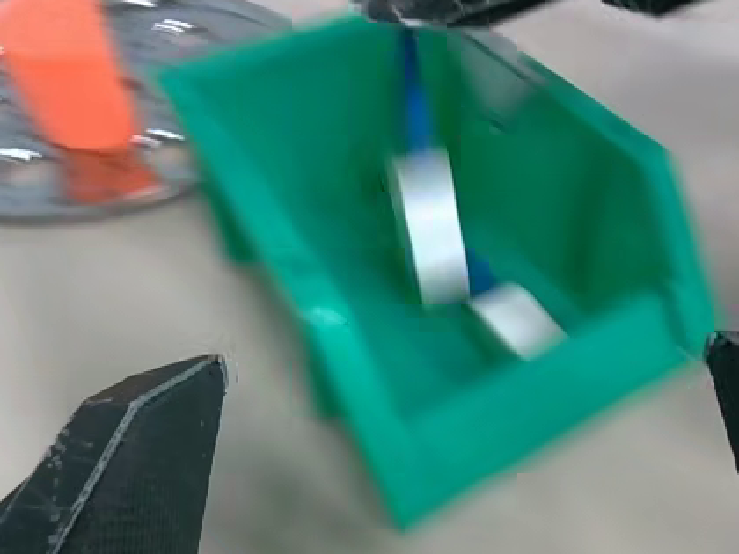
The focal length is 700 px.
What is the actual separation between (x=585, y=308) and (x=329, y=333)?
104 millimetres

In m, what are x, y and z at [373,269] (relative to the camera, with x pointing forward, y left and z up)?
(0.283, -0.002, 0.003)

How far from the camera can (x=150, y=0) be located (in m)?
0.488

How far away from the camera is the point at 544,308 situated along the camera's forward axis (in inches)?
9.62

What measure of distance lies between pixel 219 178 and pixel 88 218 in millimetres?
133

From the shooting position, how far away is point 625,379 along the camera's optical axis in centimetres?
19.5

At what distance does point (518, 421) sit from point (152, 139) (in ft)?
0.840

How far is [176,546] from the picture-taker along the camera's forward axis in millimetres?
79

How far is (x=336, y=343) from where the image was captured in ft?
0.591

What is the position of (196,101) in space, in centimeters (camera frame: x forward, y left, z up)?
(26.0, 6.2, 6.3)

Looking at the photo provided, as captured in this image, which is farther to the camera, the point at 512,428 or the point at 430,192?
the point at 430,192

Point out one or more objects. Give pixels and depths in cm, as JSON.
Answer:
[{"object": "bin", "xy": [370, 379], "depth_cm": 18.1}]

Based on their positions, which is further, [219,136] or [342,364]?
[219,136]

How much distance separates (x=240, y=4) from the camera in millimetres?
477

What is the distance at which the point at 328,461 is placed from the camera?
0.721 ft

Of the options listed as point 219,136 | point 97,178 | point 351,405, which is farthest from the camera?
point 97,178

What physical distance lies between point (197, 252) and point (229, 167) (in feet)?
0.282

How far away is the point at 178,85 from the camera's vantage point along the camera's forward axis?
10.47 inches
